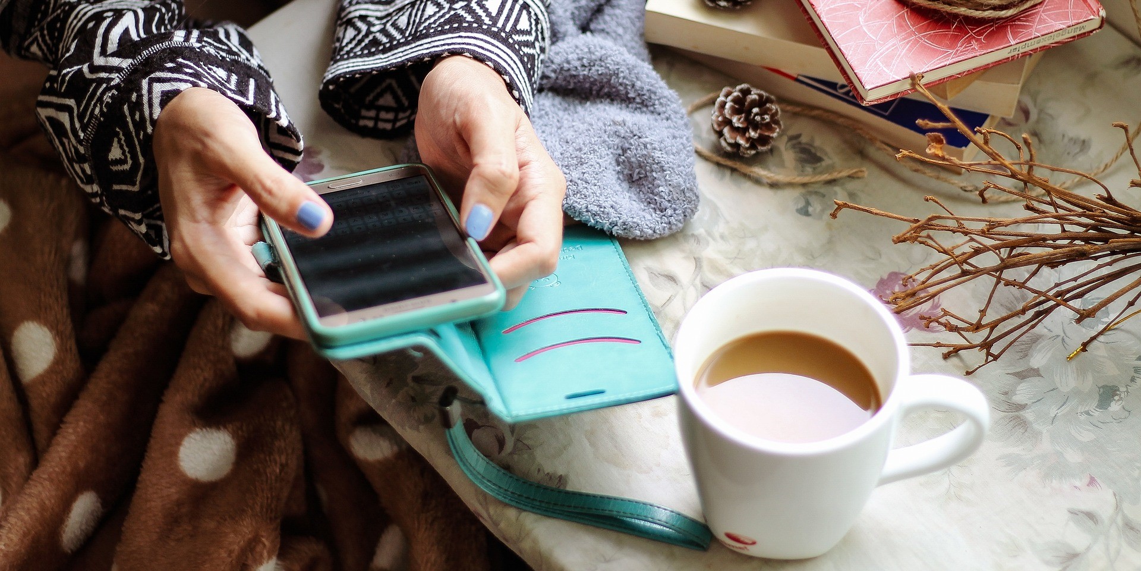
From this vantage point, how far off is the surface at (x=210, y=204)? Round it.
~44 cm

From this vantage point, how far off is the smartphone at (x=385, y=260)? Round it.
~41 cm

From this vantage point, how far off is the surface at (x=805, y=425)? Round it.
~36 cm

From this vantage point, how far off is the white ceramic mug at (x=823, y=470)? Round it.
~33 cm

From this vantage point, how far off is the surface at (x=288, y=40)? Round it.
~57 cm

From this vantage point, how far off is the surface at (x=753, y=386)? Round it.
~38 cm

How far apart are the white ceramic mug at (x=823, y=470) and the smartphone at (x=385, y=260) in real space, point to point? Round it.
~20 cm

